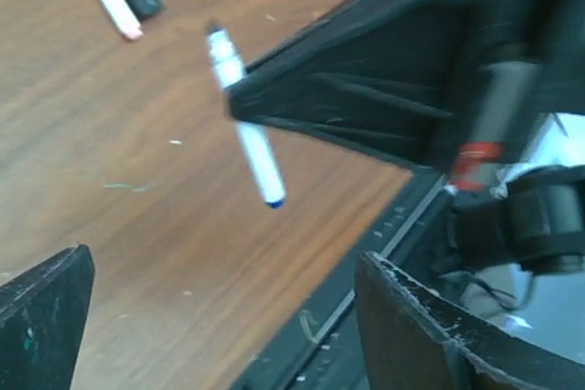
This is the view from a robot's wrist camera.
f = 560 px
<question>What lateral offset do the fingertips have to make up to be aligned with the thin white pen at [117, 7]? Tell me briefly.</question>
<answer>Something like 3.5 inches to the left.</answer>
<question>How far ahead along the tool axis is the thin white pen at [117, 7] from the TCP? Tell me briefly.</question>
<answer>I'd say 11.2 inches.</answer>
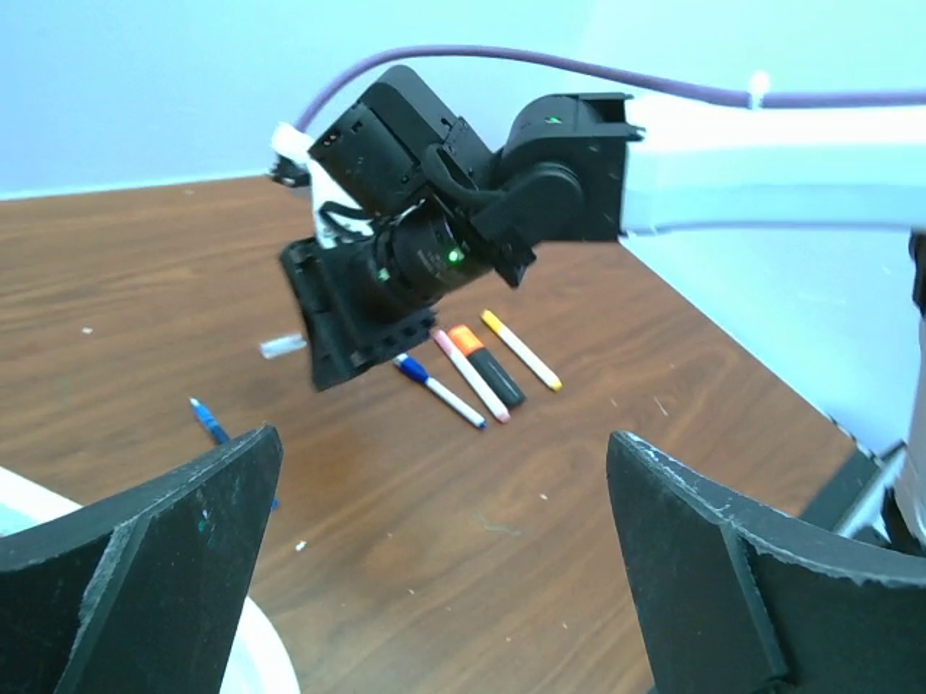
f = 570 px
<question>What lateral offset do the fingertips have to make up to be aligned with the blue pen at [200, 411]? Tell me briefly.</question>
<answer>Something like 8.4 inches to the left.</answer>
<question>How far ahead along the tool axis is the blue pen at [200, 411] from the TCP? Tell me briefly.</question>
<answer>I'd say 7.5 inches.</answer>
